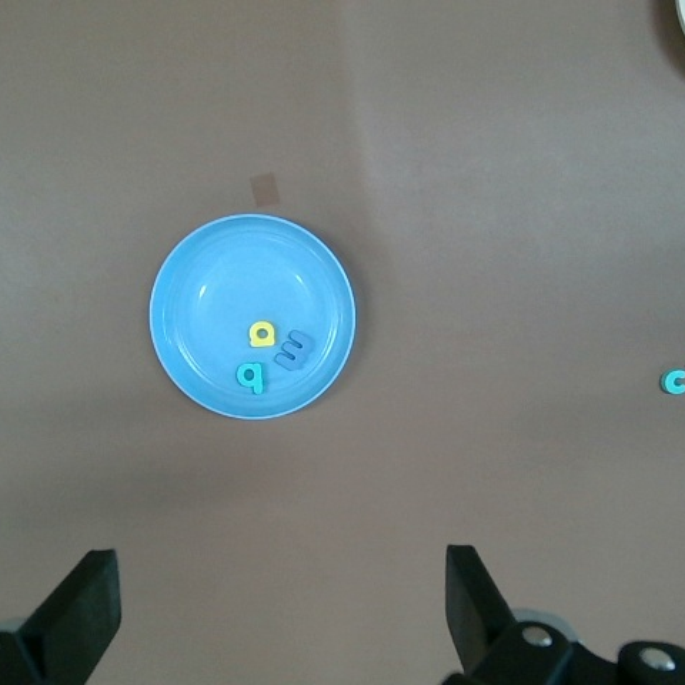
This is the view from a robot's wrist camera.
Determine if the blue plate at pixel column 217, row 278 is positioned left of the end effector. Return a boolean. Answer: True
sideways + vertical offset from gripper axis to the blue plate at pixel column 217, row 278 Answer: Left: 9.1cm and up: 9.7cm
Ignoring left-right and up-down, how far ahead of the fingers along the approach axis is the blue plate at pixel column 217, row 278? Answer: Roughly 39.0cm
